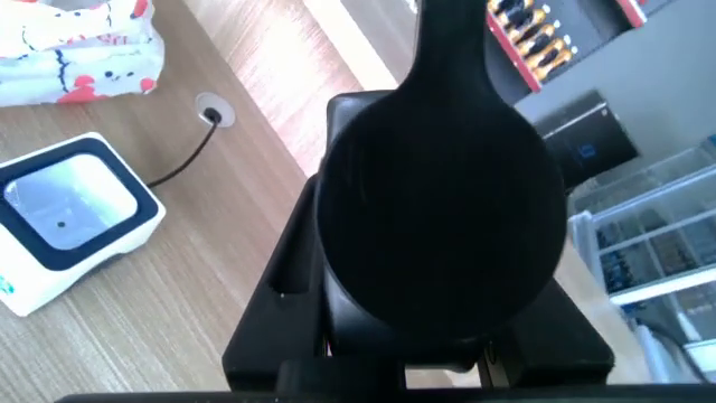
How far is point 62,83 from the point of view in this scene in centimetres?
34.8

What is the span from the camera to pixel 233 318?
0.353 metres

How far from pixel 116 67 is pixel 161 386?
12.69 inches

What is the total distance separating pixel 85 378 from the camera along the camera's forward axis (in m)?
0.258

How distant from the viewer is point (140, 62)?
1.325ft

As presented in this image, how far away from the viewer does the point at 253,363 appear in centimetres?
6.7

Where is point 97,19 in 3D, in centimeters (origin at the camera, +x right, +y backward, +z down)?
(-25.6, -35.5, -17.7)

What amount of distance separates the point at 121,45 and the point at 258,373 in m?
0.443

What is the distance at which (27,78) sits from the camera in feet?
1.066

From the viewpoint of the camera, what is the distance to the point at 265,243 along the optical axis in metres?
0.422

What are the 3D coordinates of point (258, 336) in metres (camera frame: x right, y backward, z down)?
(-0.020, -0.072, 0.027)

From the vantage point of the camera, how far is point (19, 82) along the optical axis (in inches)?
12.61

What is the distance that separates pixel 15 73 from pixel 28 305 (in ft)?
0.687

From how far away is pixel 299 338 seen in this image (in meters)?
0.072

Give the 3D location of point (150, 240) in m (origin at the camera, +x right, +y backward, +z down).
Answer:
(-0.191, -0.333, 0.038)
